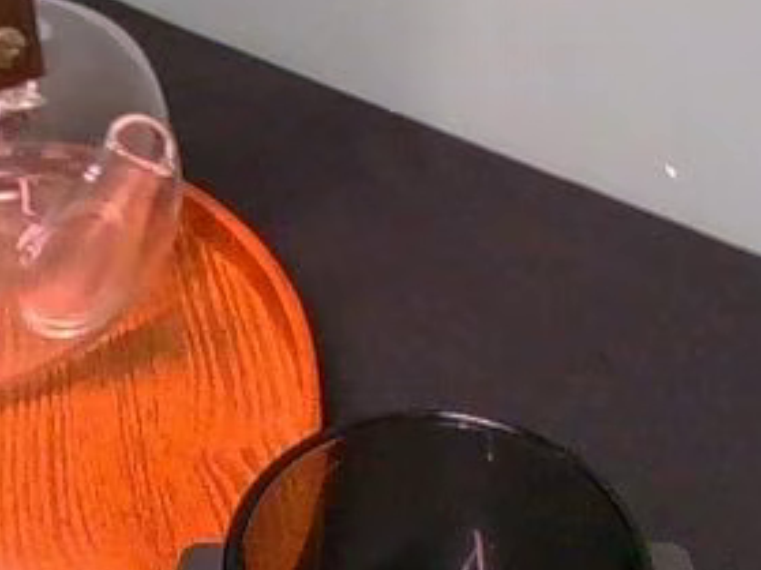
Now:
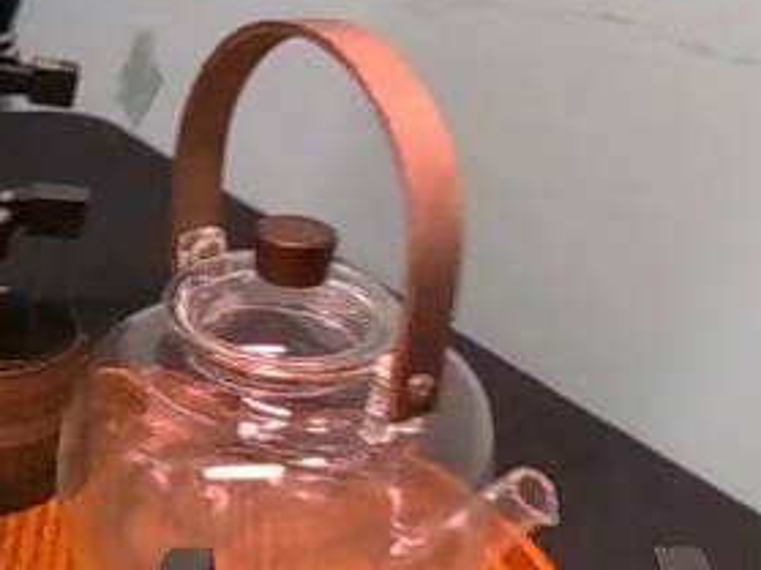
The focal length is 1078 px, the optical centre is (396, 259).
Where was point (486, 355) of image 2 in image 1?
[238, 56]
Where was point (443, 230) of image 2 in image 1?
out of view
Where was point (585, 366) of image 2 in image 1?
[339, 46]
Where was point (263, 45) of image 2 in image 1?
out of view
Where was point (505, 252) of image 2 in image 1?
out of view
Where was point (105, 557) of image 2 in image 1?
out of view
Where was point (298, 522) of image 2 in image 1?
out of view
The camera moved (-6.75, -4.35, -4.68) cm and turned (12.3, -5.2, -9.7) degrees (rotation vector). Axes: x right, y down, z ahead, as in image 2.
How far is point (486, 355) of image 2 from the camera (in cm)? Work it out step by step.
Same point in image 1: (238, 56)
Lens distortion: small
Without the rotation = (238, 56) rotated by (-12.3, 5.2, 9.7) degrees = (355, 275)
Shift in x = 355 - 486 = -131 px
Pixels from centre = 355 - 396 = -41 px
Depth = (focal length * move right - pixels from centre * move ahead) / shift = (1078 * (-6.75) - (-41) * (-4.68)) / (-131) = (-7276.5 - 191.88) / (-131) = -7468.38 / (-131) = 57.0 cm
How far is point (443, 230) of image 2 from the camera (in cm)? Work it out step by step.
Same point in image 1: out of view, so can't triangulate
Depth ~ 29.1 cm
